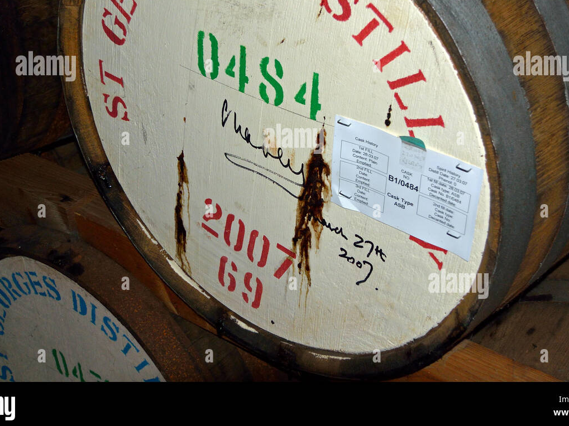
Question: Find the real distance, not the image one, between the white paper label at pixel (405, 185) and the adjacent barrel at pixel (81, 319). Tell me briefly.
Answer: 0.76 meters or so.

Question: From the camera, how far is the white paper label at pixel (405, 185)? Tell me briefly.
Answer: Depth: 1.21 meters.

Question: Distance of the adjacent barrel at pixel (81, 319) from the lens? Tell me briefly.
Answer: 1.73 meters or so.

